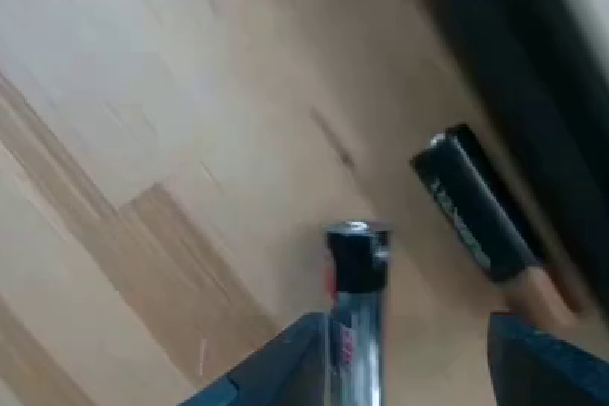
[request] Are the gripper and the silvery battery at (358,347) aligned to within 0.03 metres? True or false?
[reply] true
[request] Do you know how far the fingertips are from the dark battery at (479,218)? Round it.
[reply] 0.03 metres
